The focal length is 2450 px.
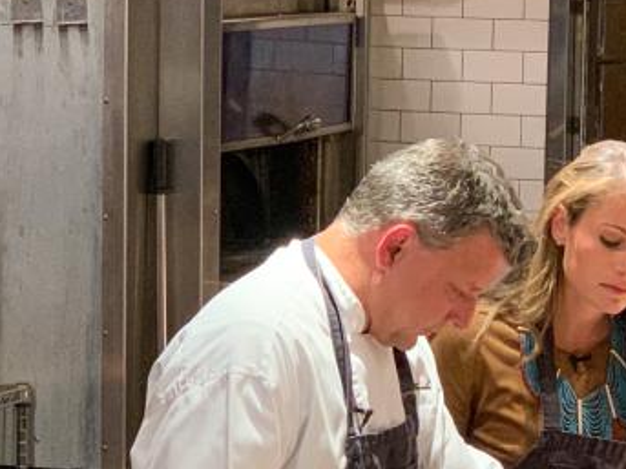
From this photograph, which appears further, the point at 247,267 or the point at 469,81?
the point at 469,81

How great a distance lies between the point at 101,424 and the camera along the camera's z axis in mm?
5855

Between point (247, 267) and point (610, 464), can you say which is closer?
point (610, 464)

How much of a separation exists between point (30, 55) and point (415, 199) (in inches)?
99.4

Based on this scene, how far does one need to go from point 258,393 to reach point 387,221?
0.34m

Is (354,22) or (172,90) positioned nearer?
(172,90)

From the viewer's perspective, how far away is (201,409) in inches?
131

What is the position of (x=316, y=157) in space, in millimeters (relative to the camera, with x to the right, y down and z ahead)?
(11, -215, 6915)

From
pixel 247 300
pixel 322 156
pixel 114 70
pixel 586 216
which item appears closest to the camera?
pixel 247 300

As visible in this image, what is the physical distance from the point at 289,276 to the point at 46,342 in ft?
8.11

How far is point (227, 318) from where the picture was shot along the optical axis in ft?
11.2

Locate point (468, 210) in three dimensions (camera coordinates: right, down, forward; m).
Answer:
(0.22, -0.03, 3.50)

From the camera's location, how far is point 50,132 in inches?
231

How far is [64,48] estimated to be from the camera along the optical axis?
19.2 ft

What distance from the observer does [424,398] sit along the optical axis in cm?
380

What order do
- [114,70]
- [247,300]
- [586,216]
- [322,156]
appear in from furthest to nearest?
[322,156], [114,70], [586,216], [247,300]

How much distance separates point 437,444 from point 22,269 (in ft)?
7.43

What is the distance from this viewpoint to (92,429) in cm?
587

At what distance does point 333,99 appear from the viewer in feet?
22.7

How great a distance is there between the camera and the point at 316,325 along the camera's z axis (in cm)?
347

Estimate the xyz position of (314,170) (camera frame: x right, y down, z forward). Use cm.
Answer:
(1, -18, 691)

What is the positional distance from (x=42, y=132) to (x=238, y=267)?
2.34ft

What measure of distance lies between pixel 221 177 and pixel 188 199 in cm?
32
